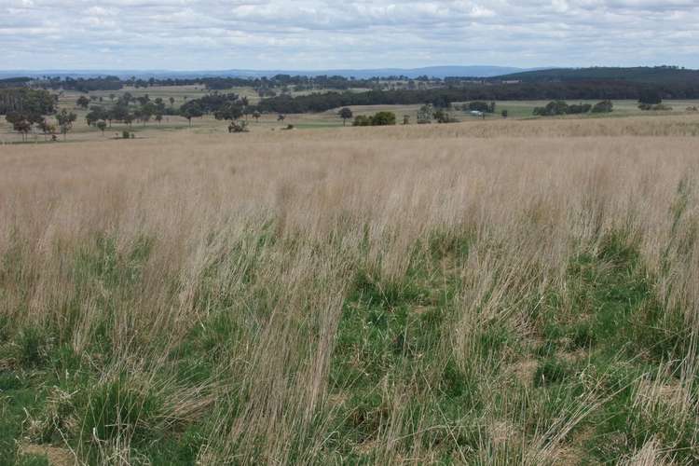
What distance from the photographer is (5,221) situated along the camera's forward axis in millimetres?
6121

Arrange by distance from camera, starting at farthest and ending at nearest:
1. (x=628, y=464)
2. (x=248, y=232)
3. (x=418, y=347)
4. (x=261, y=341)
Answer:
(x=248, y=232), (x=418, y=347), (x=261, y=341), (x=628, y=464)

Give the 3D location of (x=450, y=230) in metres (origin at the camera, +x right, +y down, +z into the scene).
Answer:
(1.08, -0.02, 6.51)

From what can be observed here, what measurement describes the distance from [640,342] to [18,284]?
437 cm

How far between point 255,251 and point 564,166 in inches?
268

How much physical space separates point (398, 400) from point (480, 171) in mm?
8010

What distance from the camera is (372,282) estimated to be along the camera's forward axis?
16.5ft

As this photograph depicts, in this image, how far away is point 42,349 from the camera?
12.4 ft

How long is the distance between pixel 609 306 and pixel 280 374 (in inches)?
110

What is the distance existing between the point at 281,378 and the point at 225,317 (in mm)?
1400

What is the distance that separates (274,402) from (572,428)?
1402 millimetres

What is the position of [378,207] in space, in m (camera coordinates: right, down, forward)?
(0.35, -0.30, 7.19)

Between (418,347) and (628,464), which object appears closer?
(628,464)

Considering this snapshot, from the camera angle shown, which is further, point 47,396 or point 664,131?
point 664,131

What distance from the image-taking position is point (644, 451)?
8.08 feet

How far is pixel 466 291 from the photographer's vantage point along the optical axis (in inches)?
167

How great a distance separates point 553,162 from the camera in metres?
11.5

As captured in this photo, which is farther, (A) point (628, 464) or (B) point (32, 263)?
(B) point (32, 263)

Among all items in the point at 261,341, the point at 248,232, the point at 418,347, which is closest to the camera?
the point at 261,341

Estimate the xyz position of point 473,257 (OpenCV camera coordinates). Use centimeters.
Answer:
(97, 19, 478)

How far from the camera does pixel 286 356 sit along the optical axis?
308 cm

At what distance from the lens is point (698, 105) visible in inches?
3140

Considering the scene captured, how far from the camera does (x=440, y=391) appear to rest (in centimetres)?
321
